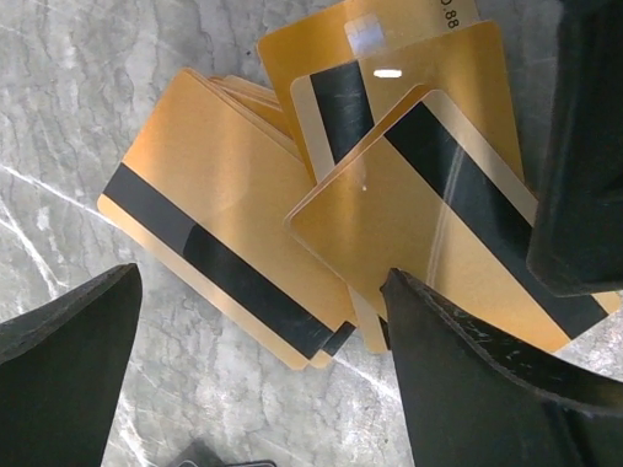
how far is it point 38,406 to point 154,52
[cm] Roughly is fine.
12 cm
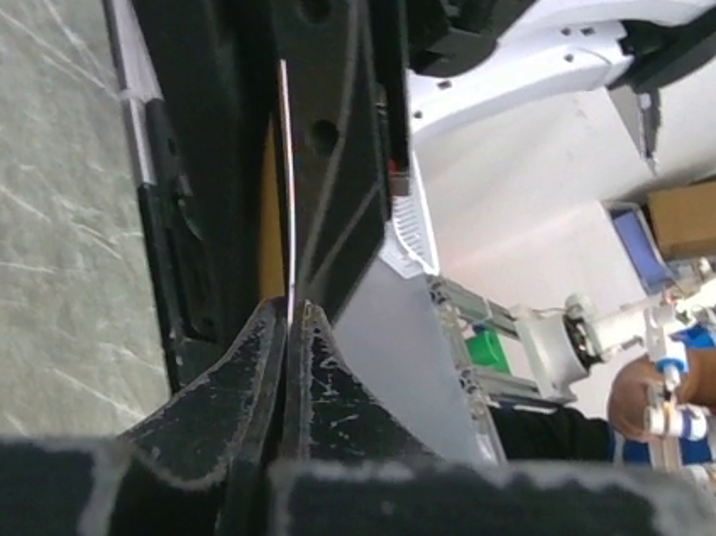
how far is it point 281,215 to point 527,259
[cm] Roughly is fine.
245 cm
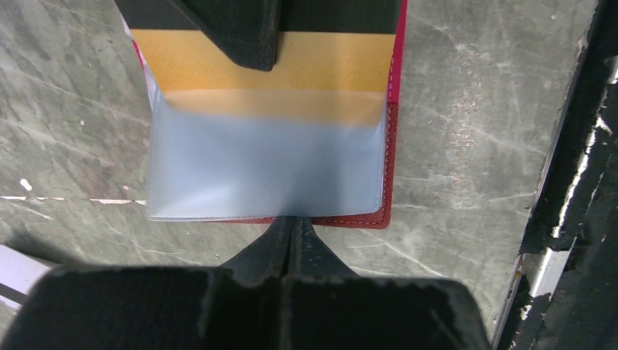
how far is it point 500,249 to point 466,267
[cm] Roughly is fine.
2 cm
